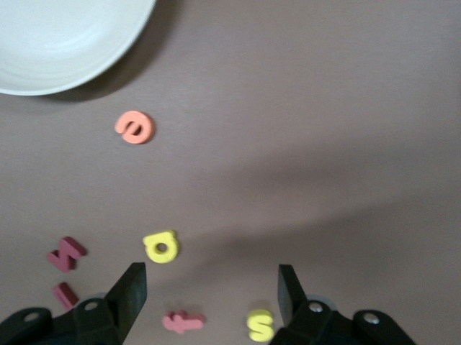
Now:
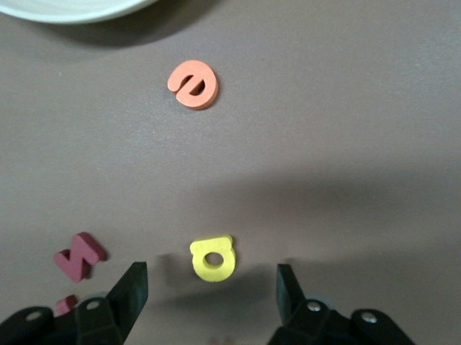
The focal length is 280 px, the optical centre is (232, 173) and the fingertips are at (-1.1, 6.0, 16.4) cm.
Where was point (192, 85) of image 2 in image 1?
[133, 128]
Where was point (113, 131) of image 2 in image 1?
[80, 163]
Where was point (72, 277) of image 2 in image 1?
[61, 269]
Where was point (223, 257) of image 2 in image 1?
[168, 246]
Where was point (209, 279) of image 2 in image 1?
[160, 261]
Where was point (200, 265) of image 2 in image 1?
[152, 252]
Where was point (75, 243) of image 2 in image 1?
[62, 245]
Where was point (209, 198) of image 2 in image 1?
[155, 204]
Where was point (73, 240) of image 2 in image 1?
[59, 243]
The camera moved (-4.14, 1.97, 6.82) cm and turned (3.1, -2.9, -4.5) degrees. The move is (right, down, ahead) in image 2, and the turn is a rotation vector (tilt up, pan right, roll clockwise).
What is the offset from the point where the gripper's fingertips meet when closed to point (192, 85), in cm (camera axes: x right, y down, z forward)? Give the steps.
Same point in image 1: (133, 128)
Lens distortion: small
With the camera's turn undone = (133, 128) rotated by (-3.1, 2.9, 4.5) degrees = (152, 137)
Disparity in y = 137 - 85 = 52 px
Pixels from centre = 137 - 173 = -36 px
Depth = (focal length * move down - pixels from centre * move ahead) / disparity = (280 * 1.97 - (-36) * 6.82) / 52 = (551.6 - (-245.52)) / 52 = 797.12 / 52 = 15.3 cm
Right of the camera = (x - centre x) * depth / focal length = (192 - 232) * 15.3 / 280 = -2.2 cm
Down from the camera = (y - centre y) * depth / focal length = (85 - 173) * 15.3 / 280 = -4.8 cm
From the fingertips = (right, down, depth) - fingertips = (-2.2, -4.8, 15.3) - (-1.1, 6.0, 16.4) = (-1.1, -10.8, -1.1) cm
Between the fingers? no
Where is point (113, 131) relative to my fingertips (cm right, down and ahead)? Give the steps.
Same point in image 1: (80, 163)
Lens distortion: small
With the camera's turn undone = (80, 163) rotated by (-3.1, 2.9, 4.5) degrees = (99, 167)
Disparity in y = 167 - 131 = 36 px
Pixels from centre = 167 - 173 = -6 px
Depth = (focal length * move down - pixels from centre * move ahead) / disparity = (280 * 1.97 - (-6) * 6.82) / 36 = (551.6 - (-40.92)) / 36 = 592.52 / 36 = 16.5 cm
Right of the camera = (x - centre x) * depth / focal length = (113 - 232) * 16.5 / 280 = -7.0 cm
Down from the camera = (y - centre y) * depth / focal length = (131 - 173) * 16.5 / 280 = -2.5 cm
From the fingertips = (right, down, depth) - fingertips = (-7.0, -2.5, 16.5) - (-1.1, 6.0, 16.4) = (-5.9, -8.5, 0.1) cm
Between the fingers? no
